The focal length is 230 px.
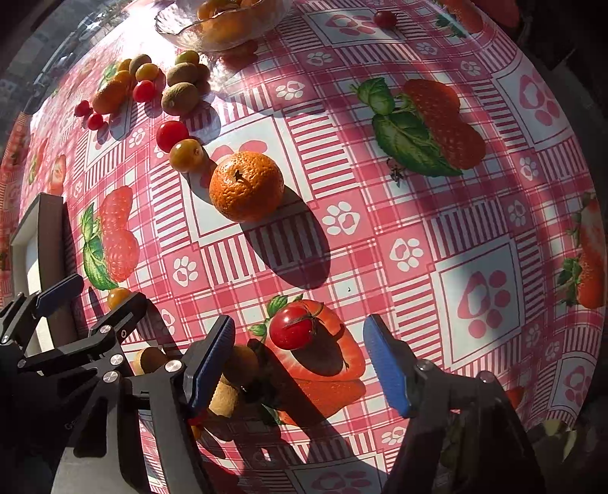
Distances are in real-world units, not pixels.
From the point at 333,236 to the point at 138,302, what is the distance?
130mm

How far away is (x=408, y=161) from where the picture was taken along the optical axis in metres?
0.116

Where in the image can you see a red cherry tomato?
(292,326)

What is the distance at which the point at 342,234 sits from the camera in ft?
0.397

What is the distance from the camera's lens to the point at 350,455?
0.120m

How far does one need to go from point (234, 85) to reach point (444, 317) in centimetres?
20.6

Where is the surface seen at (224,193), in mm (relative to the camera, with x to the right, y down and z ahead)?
(-33, -29, 98)

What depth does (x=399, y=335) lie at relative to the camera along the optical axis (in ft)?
0.387

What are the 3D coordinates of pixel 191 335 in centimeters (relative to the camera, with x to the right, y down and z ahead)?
(-6.7, 4.8, 13.1)

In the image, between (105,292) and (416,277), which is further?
(105,292)

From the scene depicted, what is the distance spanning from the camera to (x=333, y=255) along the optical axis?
0.122m

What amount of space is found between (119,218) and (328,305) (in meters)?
0.164

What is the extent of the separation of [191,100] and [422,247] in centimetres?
17.3

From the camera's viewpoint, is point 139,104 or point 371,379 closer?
point 371,379

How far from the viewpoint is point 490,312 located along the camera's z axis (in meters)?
0.110

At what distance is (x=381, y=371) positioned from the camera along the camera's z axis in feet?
0.287

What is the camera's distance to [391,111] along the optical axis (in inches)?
4.59
